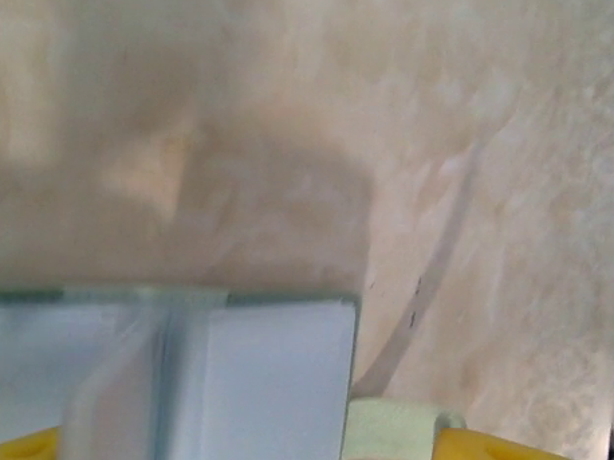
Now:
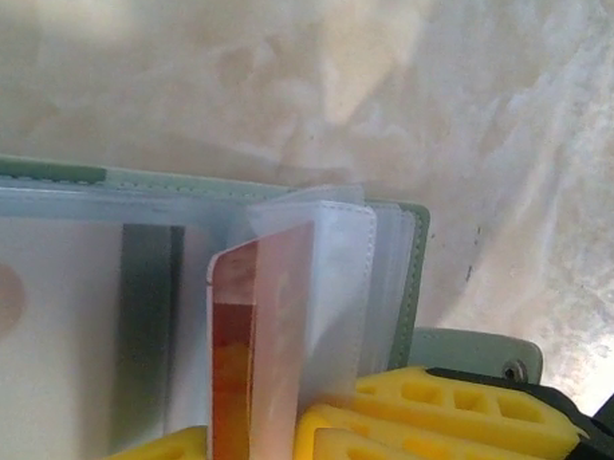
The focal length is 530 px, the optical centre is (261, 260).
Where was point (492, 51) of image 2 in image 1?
[420, 124]
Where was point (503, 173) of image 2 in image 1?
[441, 229]
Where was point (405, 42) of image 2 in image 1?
[332, 121]
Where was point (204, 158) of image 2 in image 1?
[146, 222]
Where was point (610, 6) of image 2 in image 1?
[539, 81]
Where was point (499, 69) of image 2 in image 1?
[428, 139]
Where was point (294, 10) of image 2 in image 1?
[225, 100]
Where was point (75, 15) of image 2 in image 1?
[36, 114]
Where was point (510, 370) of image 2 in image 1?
moved
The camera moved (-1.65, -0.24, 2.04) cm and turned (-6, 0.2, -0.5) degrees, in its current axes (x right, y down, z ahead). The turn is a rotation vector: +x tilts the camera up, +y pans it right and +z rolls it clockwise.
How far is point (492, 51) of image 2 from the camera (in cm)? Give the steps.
In image 1: (420, 124)
Lens distortion: small
Corrected for the turn = (420, 124) rotated by (6, -0.2, 0.5) degrees = (425, 65)
Parallax in x = 425 - 492 = -67 px
Pixels from centre = 425 - 261 = 164 px
Depth = (focal length × move right - pixels from centre × move ahead) / parallax = (530 × (-1.65) - 164 × 2.04) / (-67) = (-874.5 - 334.56) / (-67) = -1209.06 / (-67) = 18.0 cm
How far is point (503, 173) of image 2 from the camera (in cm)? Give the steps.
In image 1: (441, 229)
Lens distortion: small
Corrected for the turn = (441, 229) rotated by (6, -0.2, 0.5) degrees = (442, 174)
Parallax in x = 442 - 503 = -61 px
Pixels from centre = 442 - 261 = 181 px
Depth = (focal length × move right - pixels from centre × move ahead) / parallax = (530 × (-1.65) - 181 × 2.04) / (-61) = (-874.5 - 369.24) / (-61) = -1243.74 / (-61) = 20.4 cm
